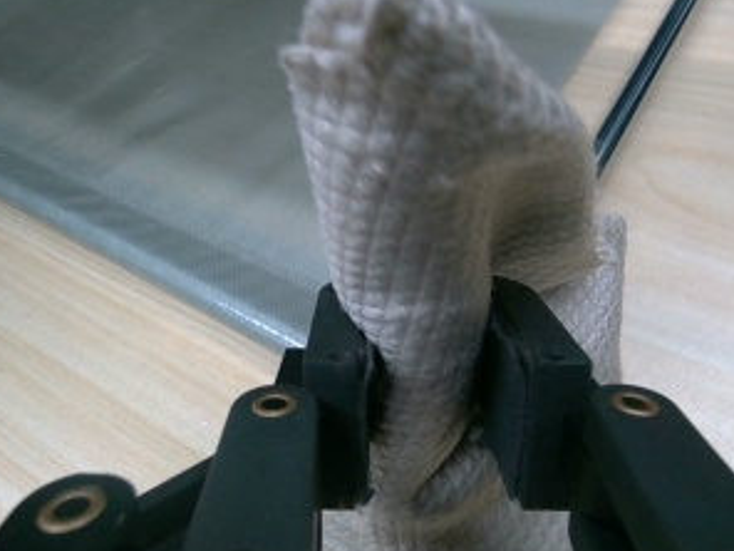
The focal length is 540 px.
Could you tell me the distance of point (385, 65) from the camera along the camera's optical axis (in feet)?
0.208

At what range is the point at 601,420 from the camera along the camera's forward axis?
64 mm

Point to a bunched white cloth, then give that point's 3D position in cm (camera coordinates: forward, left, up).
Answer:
(432,172), at (7.0, -0.9, 1.3)

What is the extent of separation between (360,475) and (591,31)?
229mm

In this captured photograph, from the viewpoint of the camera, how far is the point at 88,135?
0.808 feet

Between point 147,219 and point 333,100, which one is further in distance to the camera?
point 147,219

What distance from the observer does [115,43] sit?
0.296 metres

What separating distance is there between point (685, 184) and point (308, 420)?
161 millimetres

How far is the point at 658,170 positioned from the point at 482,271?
0.130 metres

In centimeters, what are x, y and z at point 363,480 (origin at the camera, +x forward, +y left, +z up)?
(7.4, 0.1, -2.8)

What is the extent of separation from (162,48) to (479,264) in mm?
264

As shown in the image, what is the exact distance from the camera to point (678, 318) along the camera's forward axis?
0.478 feet

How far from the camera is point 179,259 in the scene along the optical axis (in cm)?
19.0

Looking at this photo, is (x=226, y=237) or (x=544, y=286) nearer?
(x=544, y=286)

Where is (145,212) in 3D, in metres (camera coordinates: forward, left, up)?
(0.208, 0.085, 0.024)

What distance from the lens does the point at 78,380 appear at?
0.166 metres

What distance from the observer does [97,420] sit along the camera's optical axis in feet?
0.513

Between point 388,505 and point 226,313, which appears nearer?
point 388,505
